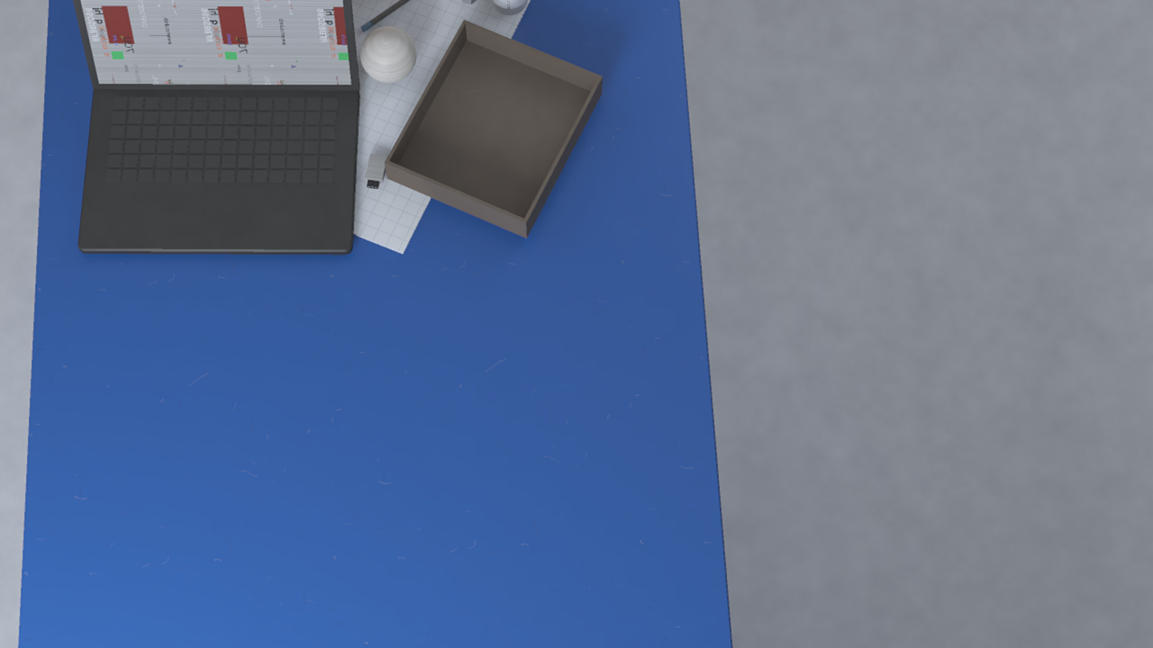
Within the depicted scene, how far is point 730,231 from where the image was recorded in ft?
11.096

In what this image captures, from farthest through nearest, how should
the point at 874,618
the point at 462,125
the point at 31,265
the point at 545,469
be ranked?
the point at 31,265 → the point at 874,618 → the point at 462,125 → the point at 545,469

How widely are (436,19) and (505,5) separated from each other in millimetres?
87

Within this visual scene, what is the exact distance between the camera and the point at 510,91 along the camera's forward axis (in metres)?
2.475

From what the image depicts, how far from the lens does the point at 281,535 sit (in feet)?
7.468

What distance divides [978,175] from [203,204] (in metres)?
1.493

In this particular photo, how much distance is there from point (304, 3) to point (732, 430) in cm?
117.5

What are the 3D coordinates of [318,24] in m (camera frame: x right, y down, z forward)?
(-0.296, -0.343, 2.389)

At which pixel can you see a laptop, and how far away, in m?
[220,127], 2.444 m

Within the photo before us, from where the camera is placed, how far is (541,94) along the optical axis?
247.3 centimetres

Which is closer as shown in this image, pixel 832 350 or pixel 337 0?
pixel 337 0

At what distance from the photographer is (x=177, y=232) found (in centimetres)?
239.5

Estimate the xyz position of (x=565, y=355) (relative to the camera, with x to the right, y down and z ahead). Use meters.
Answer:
(-0.013, 0.035, 2.356)

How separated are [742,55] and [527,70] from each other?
1.083 m

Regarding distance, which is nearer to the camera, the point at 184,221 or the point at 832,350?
the point at 184,221

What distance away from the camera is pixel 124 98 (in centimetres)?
245.8

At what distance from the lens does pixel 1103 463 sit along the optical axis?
3.238 meters

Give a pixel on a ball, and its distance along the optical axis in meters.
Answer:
[388,54], 2.425 meters

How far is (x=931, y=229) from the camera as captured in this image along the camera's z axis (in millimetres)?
3385
